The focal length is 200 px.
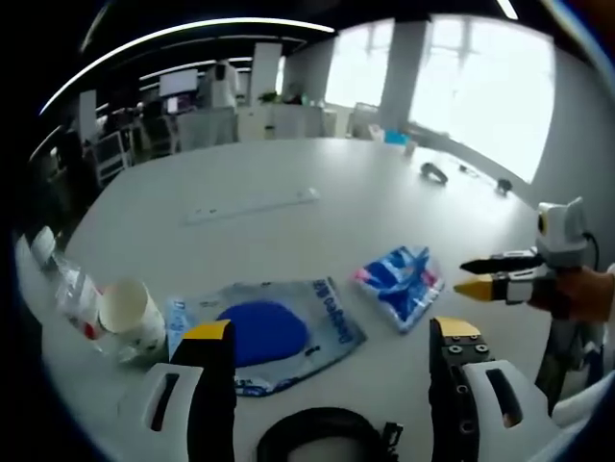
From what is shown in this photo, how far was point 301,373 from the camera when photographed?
0.17 metres

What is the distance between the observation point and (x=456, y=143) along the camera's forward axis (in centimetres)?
179.6

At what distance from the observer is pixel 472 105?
1.48m

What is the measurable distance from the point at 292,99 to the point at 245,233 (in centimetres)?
327.6

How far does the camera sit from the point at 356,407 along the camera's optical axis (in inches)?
5.80

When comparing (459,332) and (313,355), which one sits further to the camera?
(313,355)

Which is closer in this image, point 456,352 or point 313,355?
point 456,352

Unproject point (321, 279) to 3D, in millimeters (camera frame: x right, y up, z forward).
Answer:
(-5, -56, 259)

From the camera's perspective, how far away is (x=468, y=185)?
31.38 inches

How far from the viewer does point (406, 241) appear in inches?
14.57

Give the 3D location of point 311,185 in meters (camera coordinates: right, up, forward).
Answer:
(-0.034, 0.128, 0.506)

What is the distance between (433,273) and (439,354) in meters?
0.27

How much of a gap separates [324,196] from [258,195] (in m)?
0.15

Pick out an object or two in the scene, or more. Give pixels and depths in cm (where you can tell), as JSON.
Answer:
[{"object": "plastic bottle", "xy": [68, 289]}, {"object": "paper cup", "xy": [131, 314]}, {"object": "coiled black cable", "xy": [322, 433]}, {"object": "white table", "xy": [288, 231], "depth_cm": 35.0}, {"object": "long white strip", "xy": [255, 204], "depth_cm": 40.4}]

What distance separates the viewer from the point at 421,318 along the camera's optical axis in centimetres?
23.9

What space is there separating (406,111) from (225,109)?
2256 millimetres

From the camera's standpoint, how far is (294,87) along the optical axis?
4289mm

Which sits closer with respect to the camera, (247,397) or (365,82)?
(247,397)
